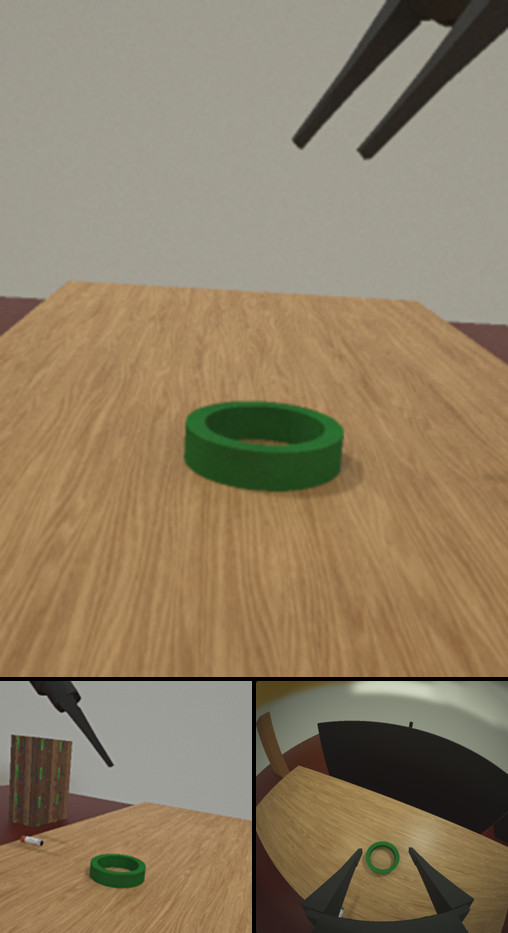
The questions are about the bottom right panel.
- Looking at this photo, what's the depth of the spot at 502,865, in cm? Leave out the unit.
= 25.9
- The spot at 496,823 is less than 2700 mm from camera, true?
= Yep.
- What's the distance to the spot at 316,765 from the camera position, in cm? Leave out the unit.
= 194.8
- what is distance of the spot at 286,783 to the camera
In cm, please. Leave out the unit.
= 53.8
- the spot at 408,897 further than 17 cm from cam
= Yep.
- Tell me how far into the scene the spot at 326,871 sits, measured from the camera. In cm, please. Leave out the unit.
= 28.8
